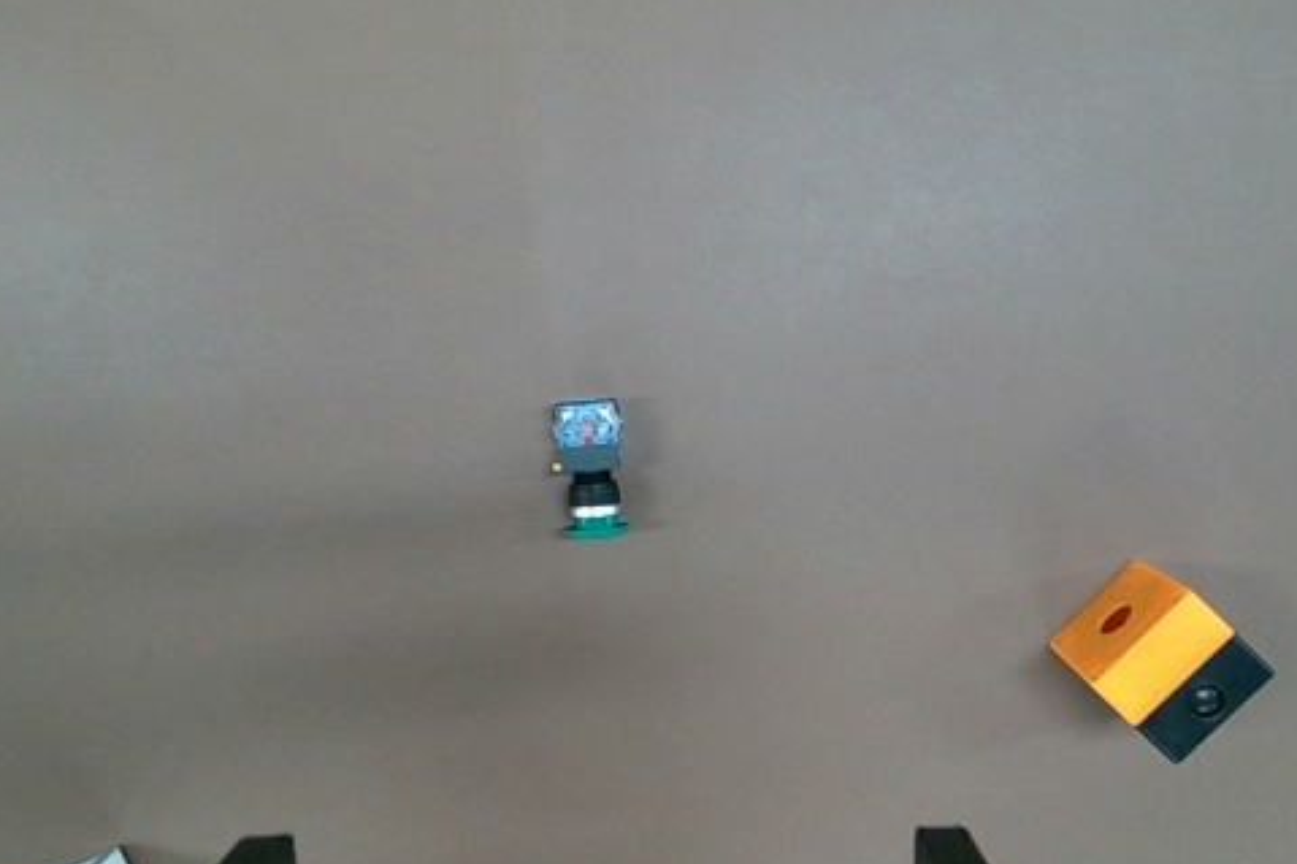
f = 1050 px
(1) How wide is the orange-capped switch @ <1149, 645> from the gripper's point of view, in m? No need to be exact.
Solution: 0.09
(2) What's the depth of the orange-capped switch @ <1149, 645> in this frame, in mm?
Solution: 545
